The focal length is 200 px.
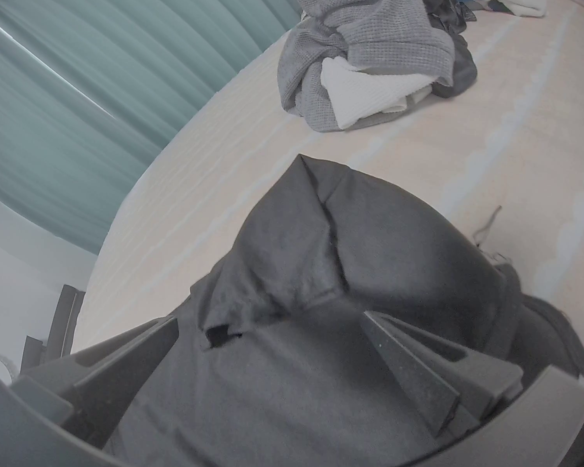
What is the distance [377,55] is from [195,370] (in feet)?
1.001

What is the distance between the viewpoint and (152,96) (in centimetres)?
91.3

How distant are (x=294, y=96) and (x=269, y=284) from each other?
0.785 feet

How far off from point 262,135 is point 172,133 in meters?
1.291

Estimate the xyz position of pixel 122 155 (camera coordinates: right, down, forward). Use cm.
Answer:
(-125.6, -57.0, 111.3)

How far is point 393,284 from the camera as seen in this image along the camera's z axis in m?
0.101

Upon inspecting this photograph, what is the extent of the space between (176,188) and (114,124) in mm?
1250

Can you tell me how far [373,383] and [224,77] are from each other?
1.467m

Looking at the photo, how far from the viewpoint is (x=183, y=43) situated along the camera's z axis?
758mm

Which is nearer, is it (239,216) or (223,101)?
(239,216)

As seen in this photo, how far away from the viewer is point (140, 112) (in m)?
0.953

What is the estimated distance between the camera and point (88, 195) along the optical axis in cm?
120.3

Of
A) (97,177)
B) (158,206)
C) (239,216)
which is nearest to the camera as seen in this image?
(239,216)

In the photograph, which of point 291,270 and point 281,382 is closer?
point 281,382

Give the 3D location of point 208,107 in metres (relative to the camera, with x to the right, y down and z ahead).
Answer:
(-0.326, -0.510, 0.675)

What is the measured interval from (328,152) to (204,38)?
131.8 centimetres

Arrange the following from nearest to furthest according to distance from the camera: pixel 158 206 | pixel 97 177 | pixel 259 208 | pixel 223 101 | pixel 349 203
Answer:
pixel 349 203, pixel 259 208, pixel 158 206, pixel 223 101, pixel 97 177

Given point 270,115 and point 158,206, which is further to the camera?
point 158,206

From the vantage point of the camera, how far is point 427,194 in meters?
0.121

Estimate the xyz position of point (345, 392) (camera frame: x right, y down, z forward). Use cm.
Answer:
(3.0, 8.2, 8.9)

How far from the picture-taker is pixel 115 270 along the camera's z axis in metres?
0.446

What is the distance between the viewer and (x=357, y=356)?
97 mm

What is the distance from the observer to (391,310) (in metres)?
0.094
